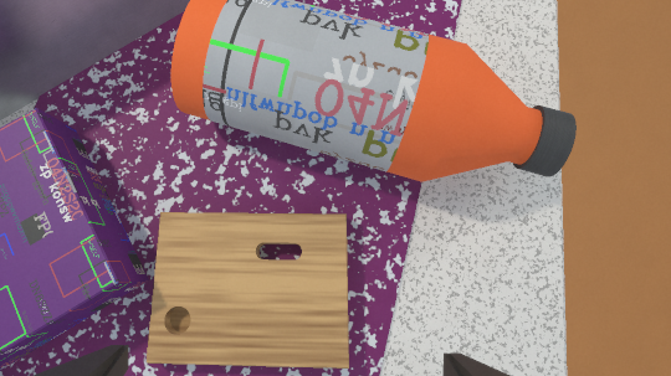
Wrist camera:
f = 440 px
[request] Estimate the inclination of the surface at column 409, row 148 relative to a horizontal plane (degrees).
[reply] 54
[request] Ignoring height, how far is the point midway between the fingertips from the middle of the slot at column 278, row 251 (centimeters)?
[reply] 3
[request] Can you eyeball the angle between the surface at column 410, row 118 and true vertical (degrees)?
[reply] 59
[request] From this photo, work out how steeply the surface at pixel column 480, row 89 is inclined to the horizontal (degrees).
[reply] 31
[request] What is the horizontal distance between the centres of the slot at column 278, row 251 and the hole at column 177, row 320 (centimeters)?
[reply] 6
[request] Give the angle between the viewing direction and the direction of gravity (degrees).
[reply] 10
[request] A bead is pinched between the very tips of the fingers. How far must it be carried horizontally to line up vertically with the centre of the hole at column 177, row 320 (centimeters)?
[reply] 6
